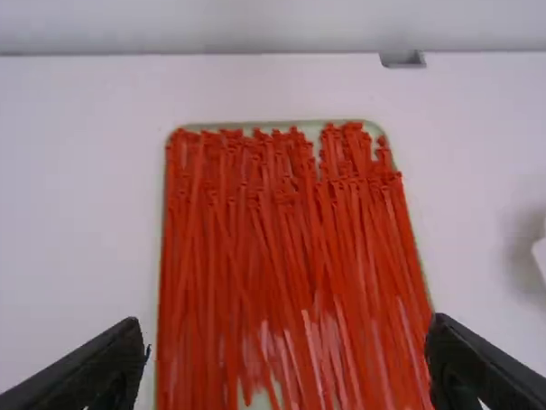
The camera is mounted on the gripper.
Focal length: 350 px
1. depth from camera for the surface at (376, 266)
351 millimeters from the camera.
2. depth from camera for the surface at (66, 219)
365 millimeters from the camera.
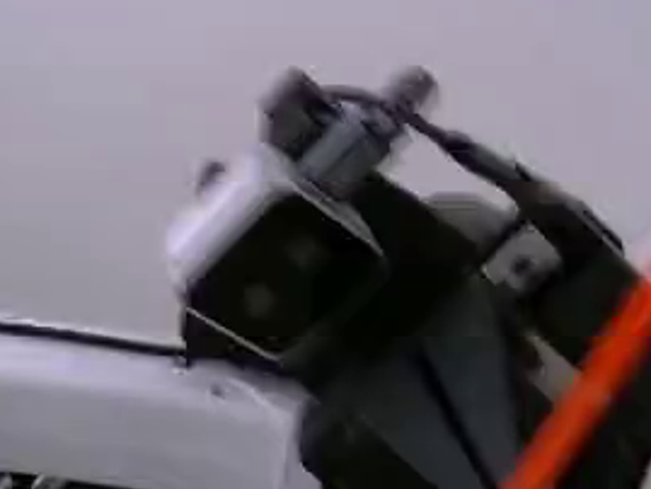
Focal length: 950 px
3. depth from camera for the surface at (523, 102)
874 millimeters from the camera.
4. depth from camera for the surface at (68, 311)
904 millimeters from the camera.
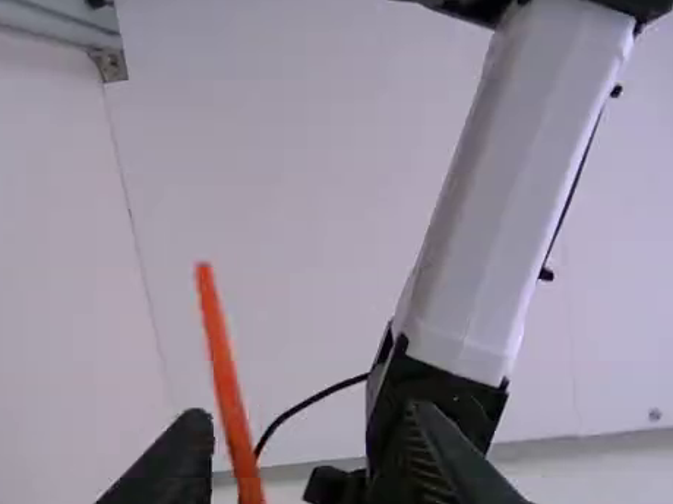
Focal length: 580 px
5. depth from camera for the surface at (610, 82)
260 millimeters from the camera.
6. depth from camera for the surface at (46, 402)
555 millimeters from the camera.
